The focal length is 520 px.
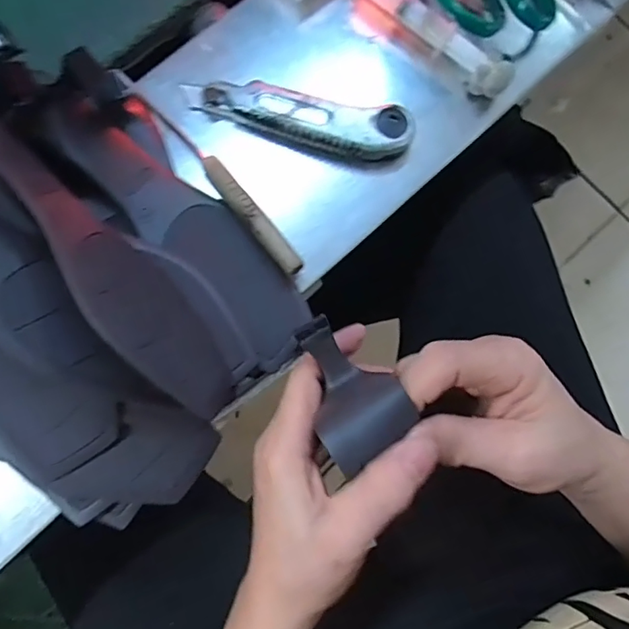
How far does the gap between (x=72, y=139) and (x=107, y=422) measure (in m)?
0.175

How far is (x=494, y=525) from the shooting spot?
1.122 feet

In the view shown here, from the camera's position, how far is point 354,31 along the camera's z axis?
0.399 meters

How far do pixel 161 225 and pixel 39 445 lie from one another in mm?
149

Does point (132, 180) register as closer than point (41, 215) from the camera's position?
No

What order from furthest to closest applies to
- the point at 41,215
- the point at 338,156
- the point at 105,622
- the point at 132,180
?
1. the point at 105,622
2. the point at 338,156
3. the point at 132,180
4. the point at 41,215

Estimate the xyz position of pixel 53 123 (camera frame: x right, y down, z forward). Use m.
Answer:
(-0.160, -0.117, 0.316)

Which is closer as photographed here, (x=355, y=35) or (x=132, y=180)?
(x=132, y=180)

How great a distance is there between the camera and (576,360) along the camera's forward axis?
1.496 feet

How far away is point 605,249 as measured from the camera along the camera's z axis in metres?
1.271

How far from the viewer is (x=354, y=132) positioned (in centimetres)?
35.6

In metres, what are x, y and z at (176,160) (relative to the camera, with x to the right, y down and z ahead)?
(-0.098, -0.110, 0.369)

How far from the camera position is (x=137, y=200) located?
0.336 meters

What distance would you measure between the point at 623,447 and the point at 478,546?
11.5cm

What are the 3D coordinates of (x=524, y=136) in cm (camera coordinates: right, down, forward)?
(31.6, -26.9, 77.6)

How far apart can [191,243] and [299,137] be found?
0.106 meters

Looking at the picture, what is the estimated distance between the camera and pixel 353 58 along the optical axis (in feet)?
1.324

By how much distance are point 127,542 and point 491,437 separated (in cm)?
32.9

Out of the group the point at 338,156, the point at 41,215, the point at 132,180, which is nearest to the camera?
the point at 41,215

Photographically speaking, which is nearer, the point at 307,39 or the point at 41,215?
the point at 41,215

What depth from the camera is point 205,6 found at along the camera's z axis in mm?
411

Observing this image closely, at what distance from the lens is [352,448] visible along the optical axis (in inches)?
9.30

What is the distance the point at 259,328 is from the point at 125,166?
137mm
